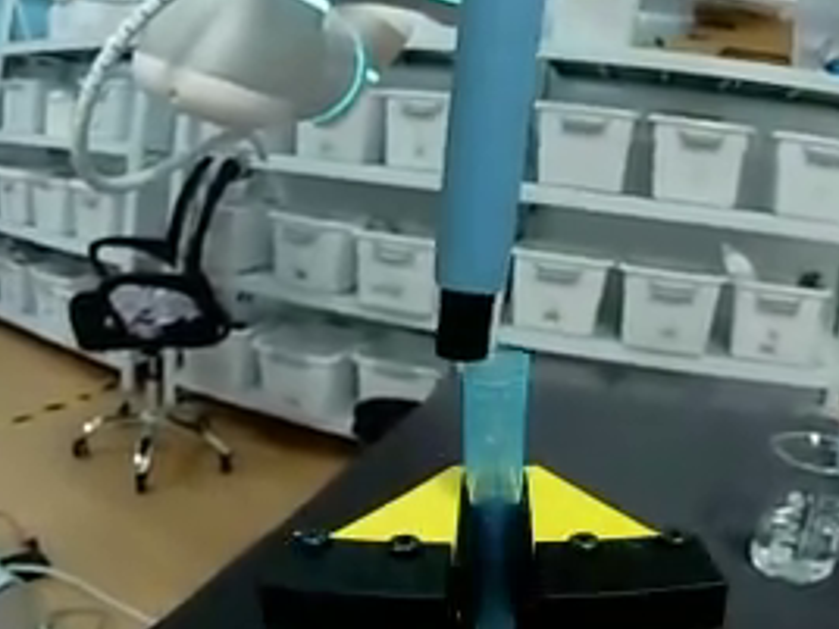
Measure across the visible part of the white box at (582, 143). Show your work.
Actual size ~ 21.9 cm
Edges: (577, 186), (587, 108)
Size in the image = sqrt((587 - 577)**2 + (186 - 108)**2) = 79 px
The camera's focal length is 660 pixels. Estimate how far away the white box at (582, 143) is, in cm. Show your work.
Depth = focal length * actual size / size in the image = 660 * 21.9 / 79 = 183.0 cm
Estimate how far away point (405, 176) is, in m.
1.958
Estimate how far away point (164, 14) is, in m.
0.310
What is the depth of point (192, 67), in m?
0.316
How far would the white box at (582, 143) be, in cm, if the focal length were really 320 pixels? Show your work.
Depth = focal length * actual size / size in the image = 320 * 21.9 / 79 = 88.7 cm
